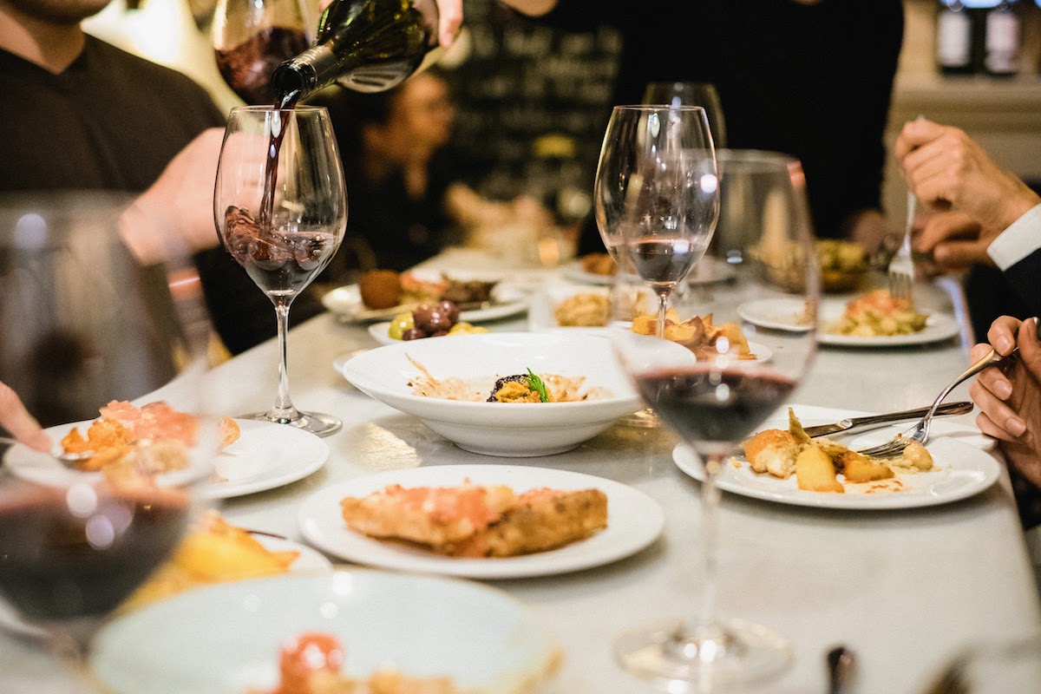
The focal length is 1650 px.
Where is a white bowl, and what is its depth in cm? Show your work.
Pixel: (500, 362)
Endpoints: (343, 376), (639, 402)
Apparent size = sqrt((639 - 343)^2 + (402 - 376)^2) = 297 px
Actual size ≈ 20.1 cm
Depth = focal length * actual size / apparent size = 1650 * 20.1 / 297 = 111.7 cm
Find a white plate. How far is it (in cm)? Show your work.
Pixel: (576, 556)
Endpoints: (297, 518), (663, 525)
Apparent size = sqrt((663 - 297)^2 + (525 - 518)^2) = 366 px
Actual size ≈ 19.7 cm
Depth = focal length * actual size / apparent size = 1650 * 19.7 / 366 = 88.8 cm
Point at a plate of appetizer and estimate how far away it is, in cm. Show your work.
Pixel: (482, 521)
Endpoints: (297, 518), (663, 521)
Apparent size = sqrt((663 - 297)^2 + (521 - 518)^2) = 366 px
Actual size ≈ 19.3 cm
Depth = focal length * actual size / apparent size = 1650 * 19.3 / 366 = 87.0 cm
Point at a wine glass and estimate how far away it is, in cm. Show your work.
Pixel: (728, 400)
Endpoints: (682, 687), (761, 154)
Apparent size = sqrt((761 - 682)^2 + (687 - 154)^2) = 539 px
Actual size ≈ 26.5 cm
Depth = focal length * actual size / apparent size = 1650 * 26.5 / 539 = 81.1 cm
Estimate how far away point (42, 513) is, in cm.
71.4
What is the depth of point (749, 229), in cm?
80.6
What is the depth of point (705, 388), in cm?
81.8
